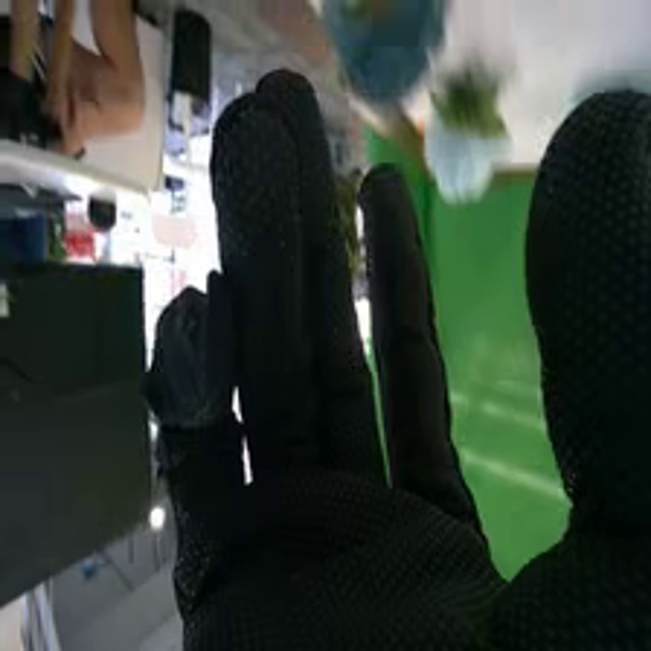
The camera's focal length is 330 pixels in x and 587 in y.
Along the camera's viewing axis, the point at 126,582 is 3.2 metres out.
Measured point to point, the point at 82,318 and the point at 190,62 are 1.5 metres apart.
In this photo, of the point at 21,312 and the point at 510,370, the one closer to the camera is the point at 21,312.
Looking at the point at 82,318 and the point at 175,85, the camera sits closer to the point at 82,318.
